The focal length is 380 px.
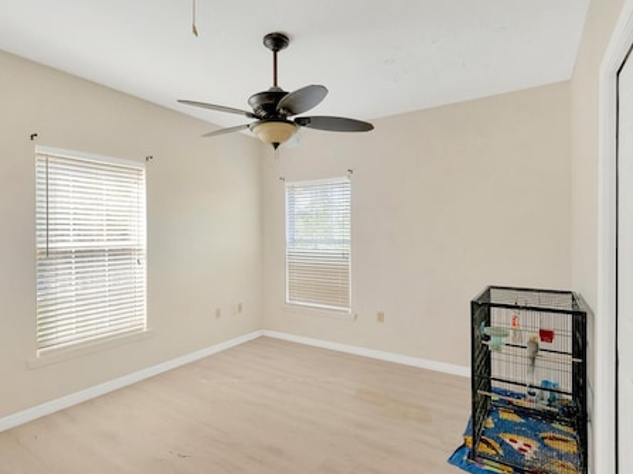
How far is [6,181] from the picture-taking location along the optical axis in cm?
258

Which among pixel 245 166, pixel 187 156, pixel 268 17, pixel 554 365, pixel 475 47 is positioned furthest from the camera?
pixel 245 166

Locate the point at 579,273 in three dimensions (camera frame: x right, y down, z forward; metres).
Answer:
(1.77, 0.25, 2.73)

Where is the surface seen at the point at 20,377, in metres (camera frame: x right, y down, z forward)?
(-2.25, 1.06, 2.66)

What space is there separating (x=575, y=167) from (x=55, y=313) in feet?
13.7

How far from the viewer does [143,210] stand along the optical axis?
11.8 ft

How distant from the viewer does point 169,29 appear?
238cm

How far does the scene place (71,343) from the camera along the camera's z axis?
300cm

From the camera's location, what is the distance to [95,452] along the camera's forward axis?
7.67ft

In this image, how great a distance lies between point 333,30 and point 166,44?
1156 mm

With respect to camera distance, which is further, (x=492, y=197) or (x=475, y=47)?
(x=492, y=197)

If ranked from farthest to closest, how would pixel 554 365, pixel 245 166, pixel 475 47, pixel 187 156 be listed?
pixel 245 166 > pixel 187 156 > pixel 554 365 > pixel 475 47

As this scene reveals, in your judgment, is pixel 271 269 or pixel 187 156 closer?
pixel 187 156

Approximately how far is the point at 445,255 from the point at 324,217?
1479 mm

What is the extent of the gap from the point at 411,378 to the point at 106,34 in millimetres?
3817

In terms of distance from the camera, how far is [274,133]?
2.34m

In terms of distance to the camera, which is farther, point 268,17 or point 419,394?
point 419,394

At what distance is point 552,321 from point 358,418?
6.12 ft

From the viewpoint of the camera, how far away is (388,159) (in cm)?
426

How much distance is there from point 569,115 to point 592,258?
6.08 feet

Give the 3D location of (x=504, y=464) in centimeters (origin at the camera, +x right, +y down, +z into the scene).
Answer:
(111, 137, 235)

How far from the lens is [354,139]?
4438mm

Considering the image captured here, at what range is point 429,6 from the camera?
2.29m
